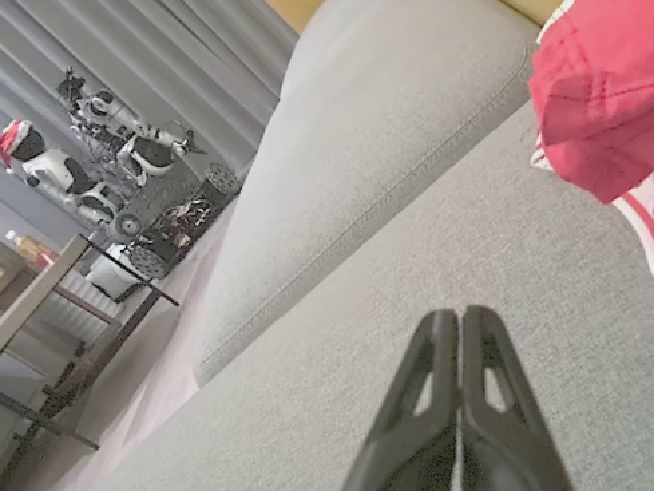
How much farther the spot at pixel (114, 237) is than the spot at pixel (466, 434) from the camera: 353.9 cm.
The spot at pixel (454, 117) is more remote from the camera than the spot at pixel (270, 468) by 30.8 cm.
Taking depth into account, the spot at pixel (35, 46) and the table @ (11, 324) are 212.3 cm apart.
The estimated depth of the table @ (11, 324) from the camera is 224.6 cm.
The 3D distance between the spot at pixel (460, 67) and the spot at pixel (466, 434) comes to 66.2 cm.
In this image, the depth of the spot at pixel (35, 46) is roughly 384.0 cm.
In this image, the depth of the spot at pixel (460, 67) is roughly 69.3 cm.
